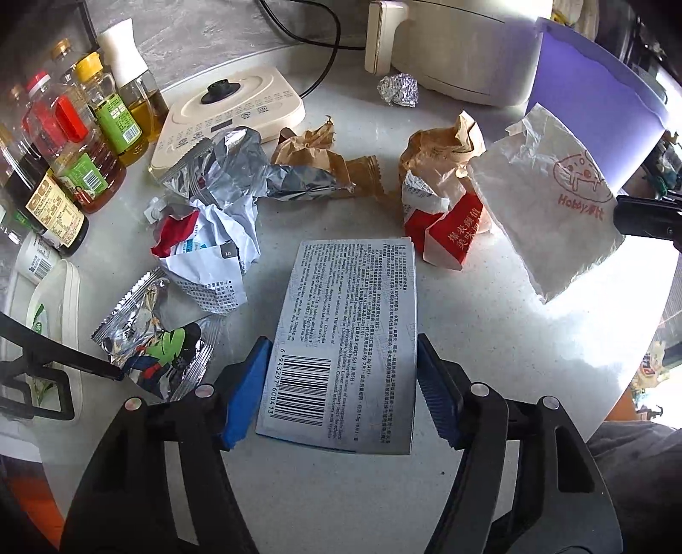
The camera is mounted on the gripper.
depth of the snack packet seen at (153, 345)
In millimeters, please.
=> ~101 mm.
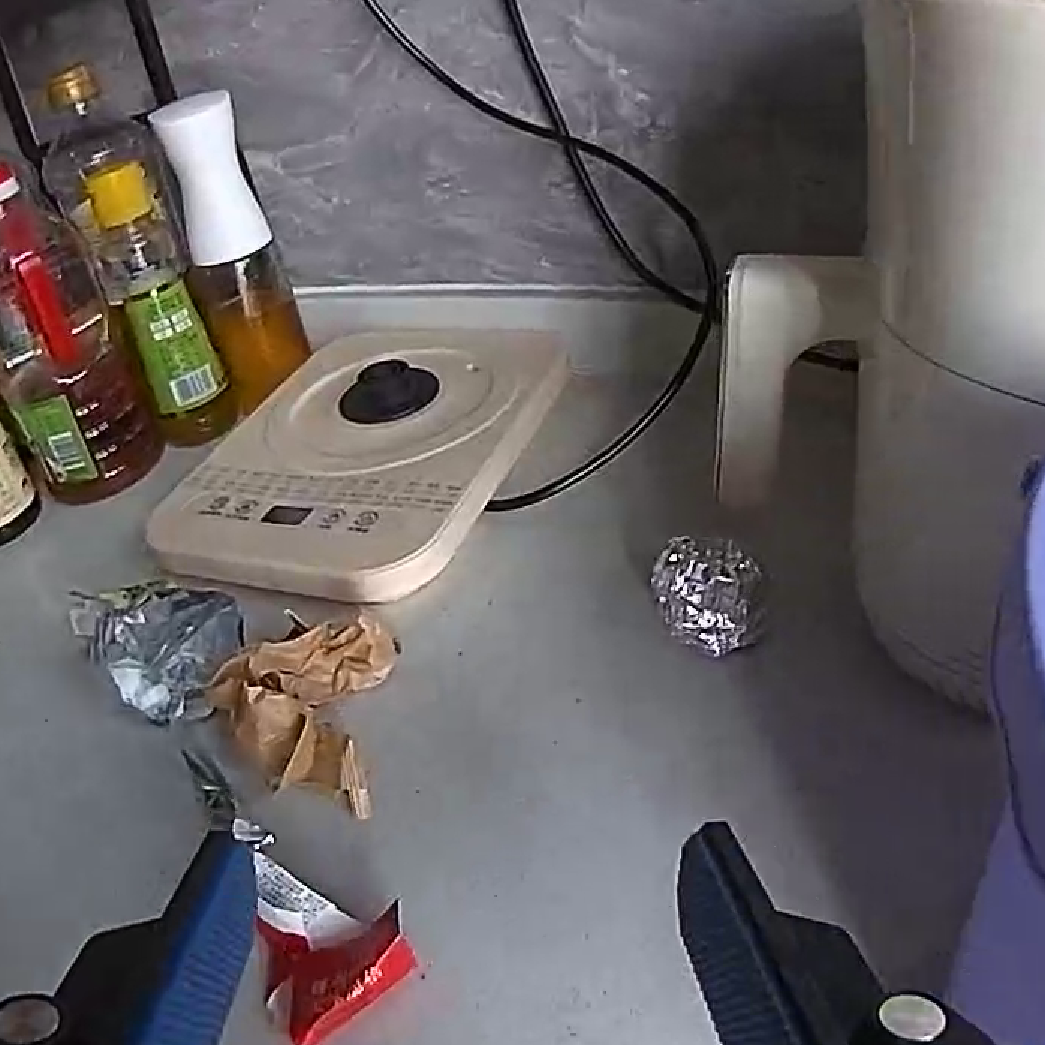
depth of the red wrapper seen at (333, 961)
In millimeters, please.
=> ~268 mm.
